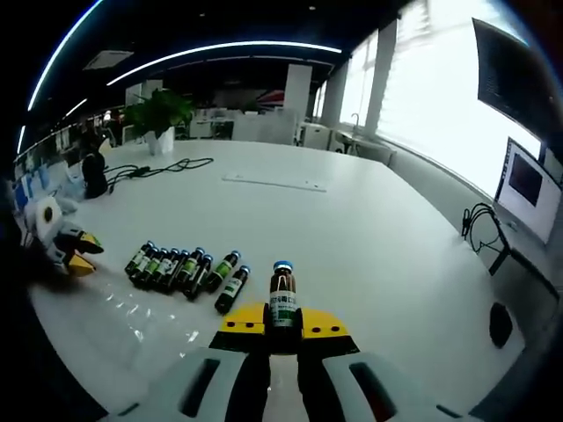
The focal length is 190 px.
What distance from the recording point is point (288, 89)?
4.404 m

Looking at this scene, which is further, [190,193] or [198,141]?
[198,141]

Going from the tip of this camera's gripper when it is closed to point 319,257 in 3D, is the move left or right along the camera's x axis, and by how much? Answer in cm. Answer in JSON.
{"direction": "right", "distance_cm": 3.6}

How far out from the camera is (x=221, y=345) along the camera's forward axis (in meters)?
0.062

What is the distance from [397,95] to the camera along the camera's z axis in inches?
55.36

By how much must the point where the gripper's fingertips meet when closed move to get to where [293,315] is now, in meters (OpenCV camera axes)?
(-0.009, 0.001, -0.032)

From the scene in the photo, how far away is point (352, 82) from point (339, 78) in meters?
1.137

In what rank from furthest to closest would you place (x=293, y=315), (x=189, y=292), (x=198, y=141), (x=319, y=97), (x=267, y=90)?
(x=319, y=97) > (x=267, y=90) > (x=198, y=141) > (x=189, y=292) > (x=293, y=315)

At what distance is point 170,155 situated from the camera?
0.710 meters

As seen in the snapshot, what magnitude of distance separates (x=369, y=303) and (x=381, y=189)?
497 mm

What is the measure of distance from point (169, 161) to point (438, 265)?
0.934 meters

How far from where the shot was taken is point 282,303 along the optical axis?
100 millimetres

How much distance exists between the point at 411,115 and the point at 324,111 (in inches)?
179.14

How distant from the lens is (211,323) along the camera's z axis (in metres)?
0.168

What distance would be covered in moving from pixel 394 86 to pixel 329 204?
200.8cm

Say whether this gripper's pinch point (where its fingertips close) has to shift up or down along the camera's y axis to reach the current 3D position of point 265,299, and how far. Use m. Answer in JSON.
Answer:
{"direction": "down", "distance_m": 0.045}

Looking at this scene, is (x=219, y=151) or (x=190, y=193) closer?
(x=190, y=193)

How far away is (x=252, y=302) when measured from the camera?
0.202 metres

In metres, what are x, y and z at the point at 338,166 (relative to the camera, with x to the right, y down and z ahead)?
(0.212, -0.219, 0.773)

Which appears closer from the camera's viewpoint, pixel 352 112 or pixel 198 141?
pixel 198 141

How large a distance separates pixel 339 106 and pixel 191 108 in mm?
3863

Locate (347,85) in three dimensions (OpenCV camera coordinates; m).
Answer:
(1.261, -2.887, 3.217)

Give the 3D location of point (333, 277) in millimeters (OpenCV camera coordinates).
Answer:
(63, 86, 250)

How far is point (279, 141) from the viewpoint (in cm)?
122.5

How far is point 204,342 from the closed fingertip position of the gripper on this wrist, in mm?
126

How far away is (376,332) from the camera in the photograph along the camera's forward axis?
0.174 m

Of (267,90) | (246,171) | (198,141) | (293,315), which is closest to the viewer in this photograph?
(293,315)
